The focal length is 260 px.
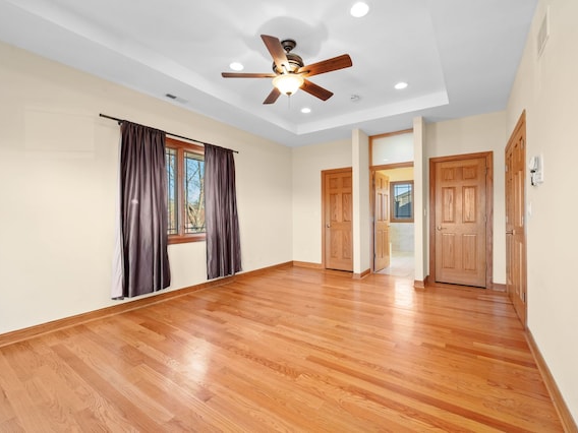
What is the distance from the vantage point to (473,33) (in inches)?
89.2

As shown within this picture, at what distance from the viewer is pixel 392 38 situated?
2.64 metres

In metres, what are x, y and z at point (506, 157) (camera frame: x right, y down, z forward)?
(3.21, -0.88, 3.70)

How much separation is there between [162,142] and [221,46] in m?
1.60

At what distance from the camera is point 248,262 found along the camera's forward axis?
5.24 m

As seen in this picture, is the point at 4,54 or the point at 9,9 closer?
the point at 9,9

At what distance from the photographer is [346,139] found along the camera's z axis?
18.3ft

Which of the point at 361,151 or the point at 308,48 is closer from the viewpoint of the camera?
the point at 308,48

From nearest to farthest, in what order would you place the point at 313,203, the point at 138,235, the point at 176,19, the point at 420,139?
the point at 176,19 → the point at 138,235 → the point at 420,139 → the point at 313,203

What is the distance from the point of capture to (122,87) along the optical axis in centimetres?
347

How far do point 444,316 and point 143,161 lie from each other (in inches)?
167

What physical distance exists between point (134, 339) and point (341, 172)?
15.0 ft

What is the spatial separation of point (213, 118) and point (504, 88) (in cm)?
423

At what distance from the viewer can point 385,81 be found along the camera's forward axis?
3.49 metres

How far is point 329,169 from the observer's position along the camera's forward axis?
5.81 m

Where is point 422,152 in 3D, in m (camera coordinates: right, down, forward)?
(2.20, -1.04, 4.17)

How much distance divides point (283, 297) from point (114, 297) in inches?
84.7

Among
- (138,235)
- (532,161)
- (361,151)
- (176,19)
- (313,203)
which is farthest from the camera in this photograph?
(313,203)

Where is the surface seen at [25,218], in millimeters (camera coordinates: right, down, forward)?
(-2637, 15, 2779)

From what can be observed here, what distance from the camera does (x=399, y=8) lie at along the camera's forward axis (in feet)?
7.41

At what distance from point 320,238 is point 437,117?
10.6 ft

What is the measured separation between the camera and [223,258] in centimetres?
459
